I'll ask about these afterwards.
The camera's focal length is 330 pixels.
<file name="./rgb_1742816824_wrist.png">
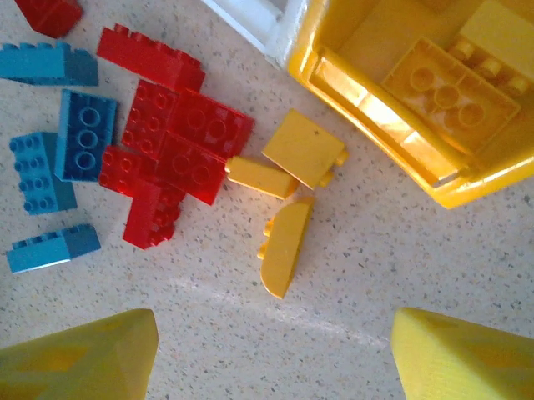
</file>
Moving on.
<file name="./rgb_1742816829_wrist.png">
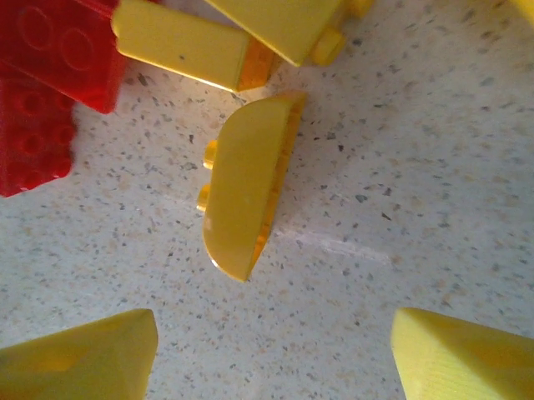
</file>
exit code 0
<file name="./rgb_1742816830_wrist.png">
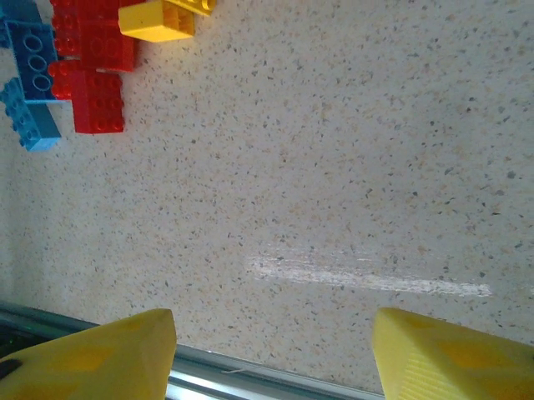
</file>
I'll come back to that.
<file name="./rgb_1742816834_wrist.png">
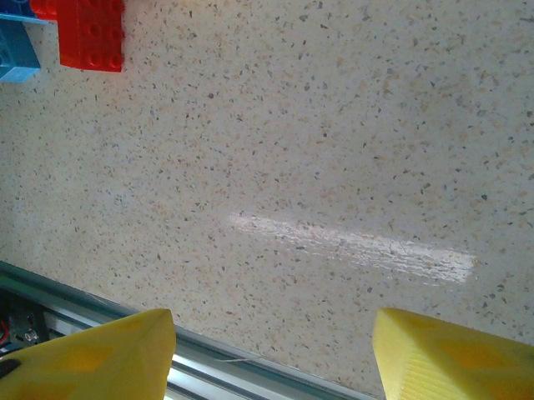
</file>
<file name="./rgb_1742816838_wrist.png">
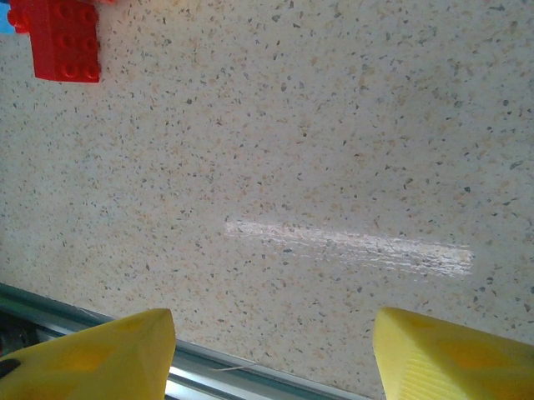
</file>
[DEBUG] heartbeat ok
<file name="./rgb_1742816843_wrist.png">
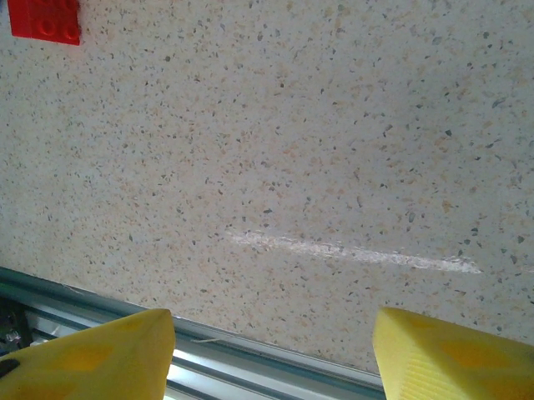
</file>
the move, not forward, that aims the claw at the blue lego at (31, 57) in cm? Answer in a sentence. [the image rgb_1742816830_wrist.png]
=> It needs 20cm to the left and 6cm up.
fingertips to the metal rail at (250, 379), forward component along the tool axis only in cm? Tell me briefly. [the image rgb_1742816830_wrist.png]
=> Around 12cm forward.
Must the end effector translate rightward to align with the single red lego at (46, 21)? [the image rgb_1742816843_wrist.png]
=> No
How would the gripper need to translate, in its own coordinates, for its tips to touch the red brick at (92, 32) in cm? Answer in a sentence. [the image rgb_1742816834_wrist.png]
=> It's 11cm to the left, 8cm up and 16cm forward.
